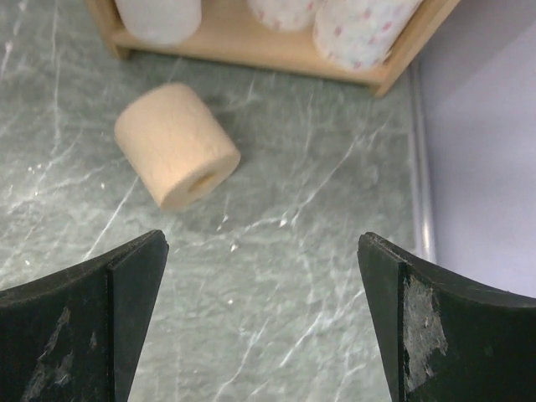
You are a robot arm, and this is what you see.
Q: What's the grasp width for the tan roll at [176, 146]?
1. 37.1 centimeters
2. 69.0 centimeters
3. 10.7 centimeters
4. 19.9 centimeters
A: 3.
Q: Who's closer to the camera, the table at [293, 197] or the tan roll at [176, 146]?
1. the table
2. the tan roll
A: 2.
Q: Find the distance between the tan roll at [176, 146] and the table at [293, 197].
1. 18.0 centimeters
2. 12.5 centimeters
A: 1.
